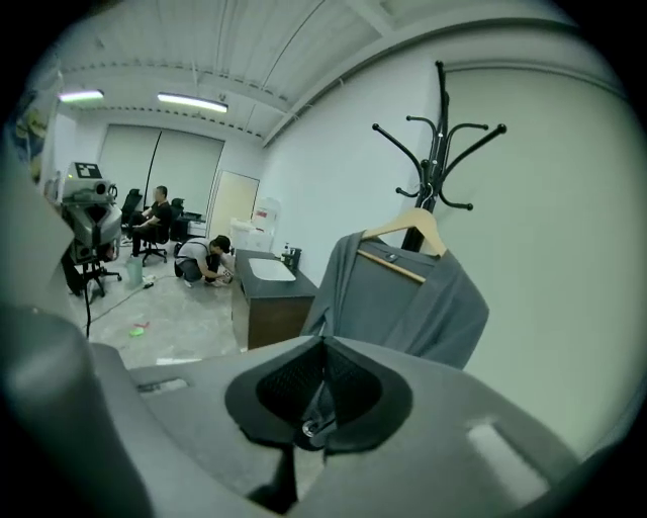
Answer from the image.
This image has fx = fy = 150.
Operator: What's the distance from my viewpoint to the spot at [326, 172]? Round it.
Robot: 4ft
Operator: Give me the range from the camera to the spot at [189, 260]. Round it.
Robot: 5ft
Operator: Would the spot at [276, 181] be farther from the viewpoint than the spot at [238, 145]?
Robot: no
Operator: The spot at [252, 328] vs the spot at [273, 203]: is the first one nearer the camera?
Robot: yes
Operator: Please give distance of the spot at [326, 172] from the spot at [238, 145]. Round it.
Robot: 12ft
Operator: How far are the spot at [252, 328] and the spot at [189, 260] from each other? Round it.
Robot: 5ft
